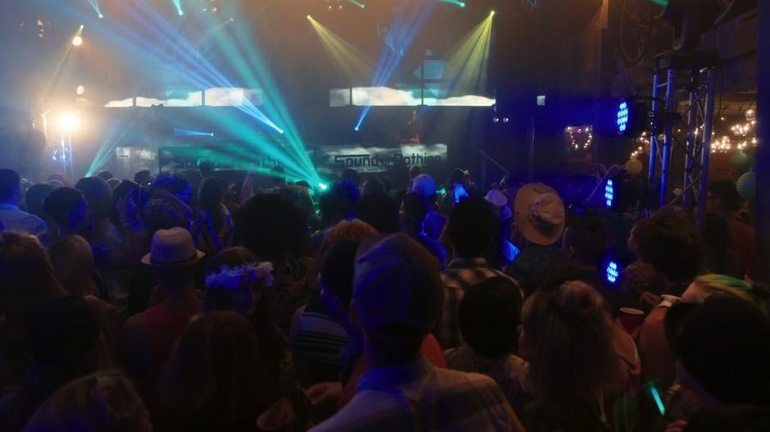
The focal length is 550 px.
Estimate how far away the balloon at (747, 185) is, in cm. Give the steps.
Edges: (750, 168), (750, 201)
True size: about 31.4 cm
Size in the image = 201 - 168 = 33 px
Distance = focal length * true size / size in the image = 550 * 31.4 / 33 = 523.3 cm
